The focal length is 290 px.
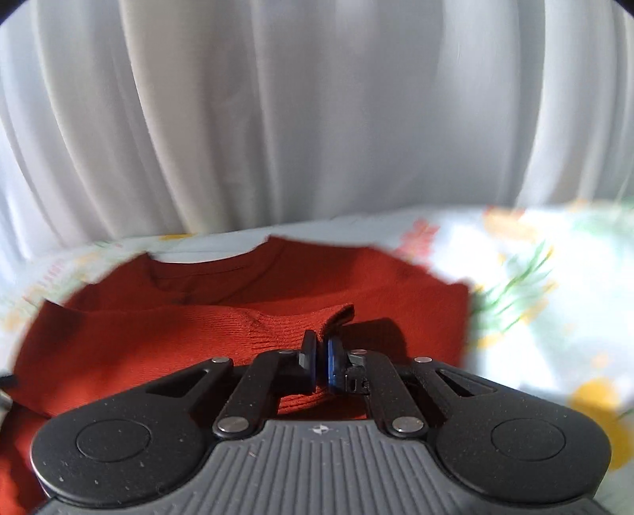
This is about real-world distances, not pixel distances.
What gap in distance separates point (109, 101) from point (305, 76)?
0.276 m

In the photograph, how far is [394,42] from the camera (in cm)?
24.2

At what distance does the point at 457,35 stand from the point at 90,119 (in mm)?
492

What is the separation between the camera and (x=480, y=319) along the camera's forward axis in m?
0.197

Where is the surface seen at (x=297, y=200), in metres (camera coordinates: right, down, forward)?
(-0.033, -0.096, 0.398)

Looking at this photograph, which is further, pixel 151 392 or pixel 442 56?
pixel 442 56

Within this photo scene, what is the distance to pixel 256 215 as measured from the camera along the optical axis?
41.4 cm

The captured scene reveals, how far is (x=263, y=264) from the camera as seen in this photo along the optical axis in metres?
0.284

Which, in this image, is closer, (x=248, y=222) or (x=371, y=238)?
(x=371, y=238)

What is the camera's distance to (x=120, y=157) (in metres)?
0.335

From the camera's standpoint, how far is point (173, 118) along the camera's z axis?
28.5cm

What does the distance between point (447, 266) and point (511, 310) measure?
0.076m

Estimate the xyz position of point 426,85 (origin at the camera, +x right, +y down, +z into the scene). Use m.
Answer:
(0.121, -0.212, 0.273)

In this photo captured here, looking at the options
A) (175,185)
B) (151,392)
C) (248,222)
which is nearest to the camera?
(151,392)

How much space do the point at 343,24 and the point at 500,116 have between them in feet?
0.708

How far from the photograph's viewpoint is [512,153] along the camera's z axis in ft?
1.017

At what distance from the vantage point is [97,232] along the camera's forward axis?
0.437 meters

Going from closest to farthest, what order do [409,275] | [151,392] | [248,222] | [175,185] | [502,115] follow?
1. [151,392]
2. [409,275]
3. [502,115]
4. [175,185]
5. [248,222]

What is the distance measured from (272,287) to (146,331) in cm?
12.0

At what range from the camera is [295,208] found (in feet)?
1.331

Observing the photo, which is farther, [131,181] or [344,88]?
[131,181]

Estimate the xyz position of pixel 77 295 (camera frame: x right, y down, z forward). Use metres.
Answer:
(-0.317, 0.032, 0.284)

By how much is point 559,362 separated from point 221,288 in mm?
291
